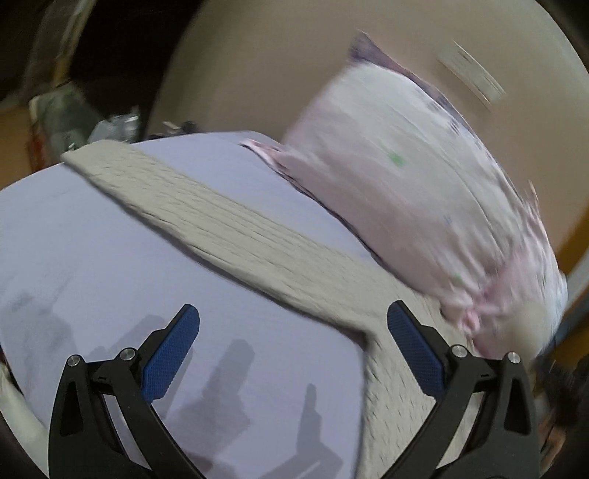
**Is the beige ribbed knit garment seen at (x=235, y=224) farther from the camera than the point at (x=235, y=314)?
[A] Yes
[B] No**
A

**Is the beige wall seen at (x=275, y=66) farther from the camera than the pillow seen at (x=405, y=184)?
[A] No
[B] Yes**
B

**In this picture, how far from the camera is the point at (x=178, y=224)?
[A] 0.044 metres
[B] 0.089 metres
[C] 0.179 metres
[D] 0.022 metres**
C

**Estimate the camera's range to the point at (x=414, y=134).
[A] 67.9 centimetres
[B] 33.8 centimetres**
B

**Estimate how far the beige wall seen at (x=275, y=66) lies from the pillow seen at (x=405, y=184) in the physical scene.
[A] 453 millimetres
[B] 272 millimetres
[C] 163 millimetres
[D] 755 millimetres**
A

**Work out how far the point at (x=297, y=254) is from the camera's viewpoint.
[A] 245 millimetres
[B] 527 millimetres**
A

